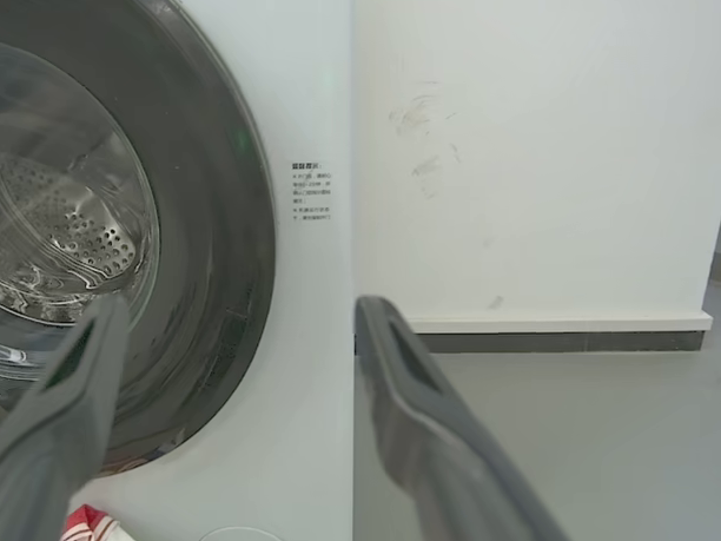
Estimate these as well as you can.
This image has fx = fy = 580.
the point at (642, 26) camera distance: 100.7 cm
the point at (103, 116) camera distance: 43.0 cm
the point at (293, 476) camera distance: 56.3 cm
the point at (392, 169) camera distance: 106.6 cm
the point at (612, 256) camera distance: 115.3 cm
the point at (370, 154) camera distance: 104.2 cm
